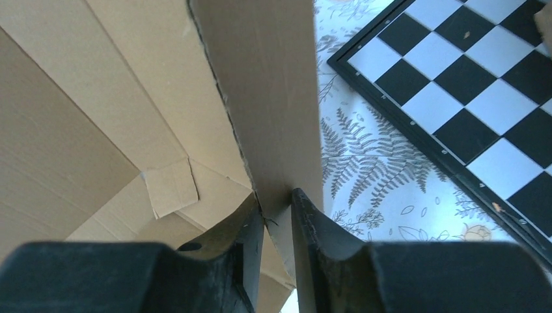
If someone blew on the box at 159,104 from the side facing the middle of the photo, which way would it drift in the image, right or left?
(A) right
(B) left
B
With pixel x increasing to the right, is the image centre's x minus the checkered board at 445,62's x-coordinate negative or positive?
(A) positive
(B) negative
B
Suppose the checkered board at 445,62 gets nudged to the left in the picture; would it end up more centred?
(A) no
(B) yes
B
